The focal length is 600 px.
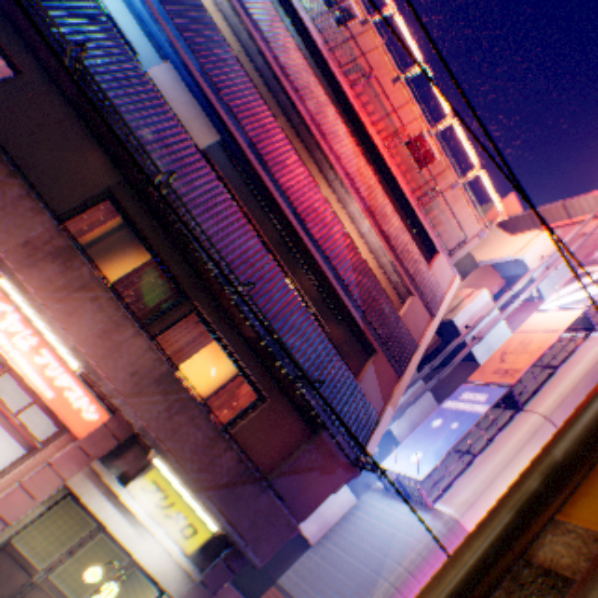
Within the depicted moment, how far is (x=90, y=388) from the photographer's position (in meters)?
13.2

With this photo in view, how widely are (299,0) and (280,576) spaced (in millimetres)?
19907

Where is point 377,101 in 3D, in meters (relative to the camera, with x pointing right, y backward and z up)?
(3.16, -23.33, 7.62)

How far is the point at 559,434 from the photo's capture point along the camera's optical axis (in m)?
2.24

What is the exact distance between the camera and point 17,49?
13.6 meters

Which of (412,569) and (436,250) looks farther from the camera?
(436,250)

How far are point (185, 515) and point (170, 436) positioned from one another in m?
2.12

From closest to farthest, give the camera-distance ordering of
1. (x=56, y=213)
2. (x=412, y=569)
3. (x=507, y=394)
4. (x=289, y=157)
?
1. (x=56, y=213)
2. (x=412, y=569)
3. (x=289, y=157)
4. (x=507, y=394)

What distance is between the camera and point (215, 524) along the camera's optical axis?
13819 mm

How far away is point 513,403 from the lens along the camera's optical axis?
19.1 m

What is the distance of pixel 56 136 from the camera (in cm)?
1371

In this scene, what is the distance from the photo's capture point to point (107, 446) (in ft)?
43.1

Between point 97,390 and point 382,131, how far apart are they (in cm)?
1503

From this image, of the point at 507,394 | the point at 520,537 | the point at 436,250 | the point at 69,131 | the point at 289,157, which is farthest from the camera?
the point at 436,250

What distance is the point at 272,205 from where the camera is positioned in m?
17.0

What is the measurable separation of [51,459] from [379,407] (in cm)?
752

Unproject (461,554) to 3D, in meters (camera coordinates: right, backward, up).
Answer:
(0.58, -2.01, -0.91)

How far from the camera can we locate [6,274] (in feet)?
39.3

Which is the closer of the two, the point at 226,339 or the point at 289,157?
the point at 226,339

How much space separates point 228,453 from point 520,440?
9510 mm

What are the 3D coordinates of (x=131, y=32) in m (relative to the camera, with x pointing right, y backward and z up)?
(-3.93, -16.22, 6.54)

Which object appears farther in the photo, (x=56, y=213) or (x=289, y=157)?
(x=289, y=157)

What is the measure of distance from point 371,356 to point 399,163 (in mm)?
9891
